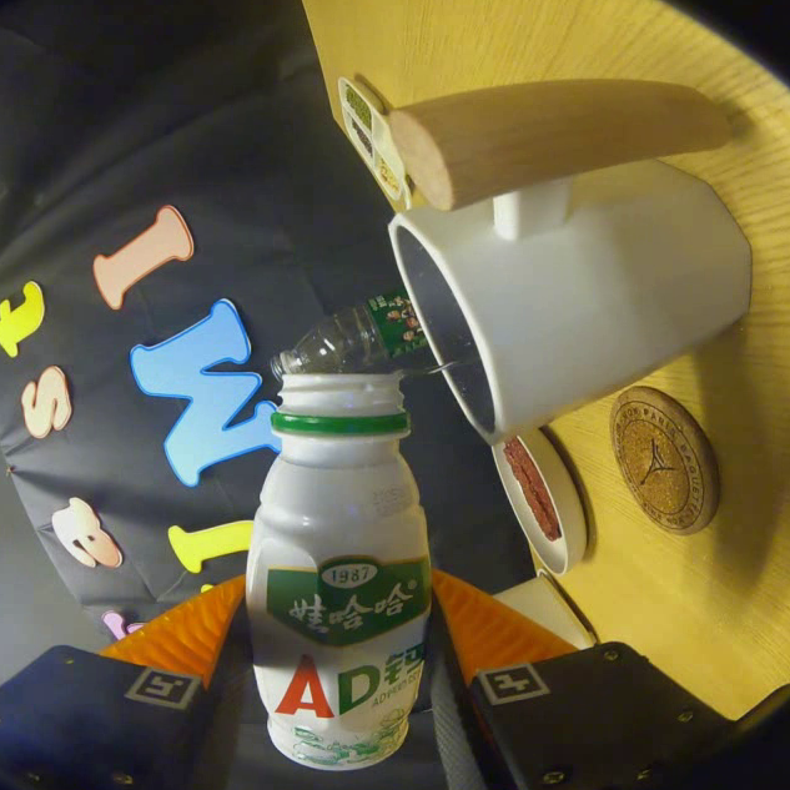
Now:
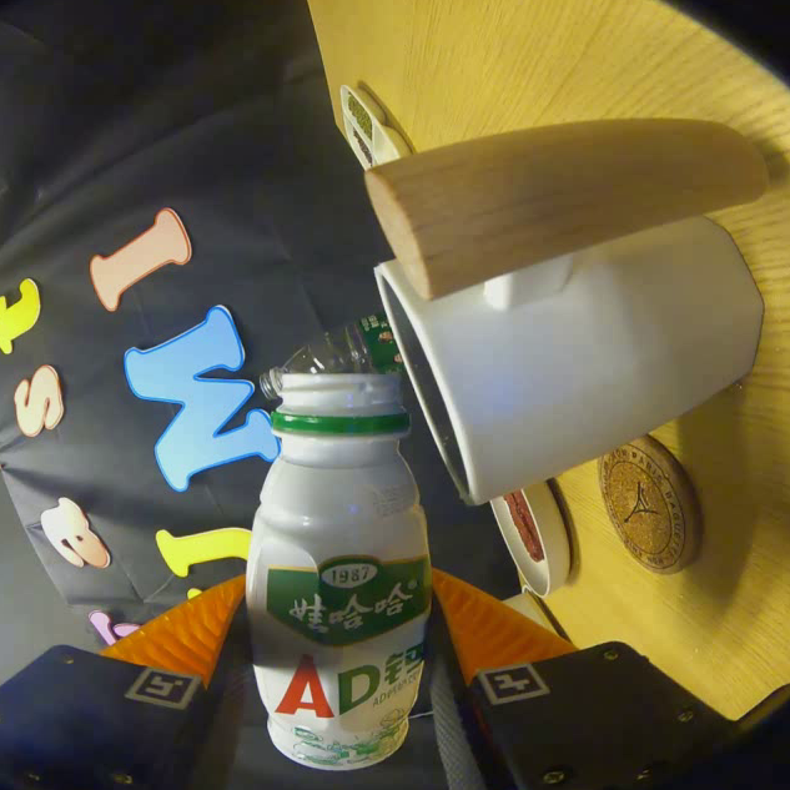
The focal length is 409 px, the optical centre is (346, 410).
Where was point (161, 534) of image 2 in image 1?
[173, 531]
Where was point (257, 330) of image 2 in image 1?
[262, 322]
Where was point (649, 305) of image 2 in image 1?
[644, 240]
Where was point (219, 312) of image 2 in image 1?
[223, 306]
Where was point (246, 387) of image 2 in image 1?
[253, 379]
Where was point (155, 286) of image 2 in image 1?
[158, 283]
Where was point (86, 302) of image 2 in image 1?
[90, 302]
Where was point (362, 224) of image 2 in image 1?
[363, 212]
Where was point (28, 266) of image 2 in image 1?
[31, 269]
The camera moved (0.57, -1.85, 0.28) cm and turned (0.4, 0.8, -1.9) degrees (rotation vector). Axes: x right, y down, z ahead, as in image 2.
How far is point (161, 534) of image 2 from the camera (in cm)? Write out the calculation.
Match in image 1: (173, 531)
Lens distortion: too large to triangulate
Depth ≈ 81.4 cm
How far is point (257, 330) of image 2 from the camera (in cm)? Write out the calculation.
Match in image 1: (262, 322)
Lens distortion: too large to triangulate
Depth ≈ 74.6 cm
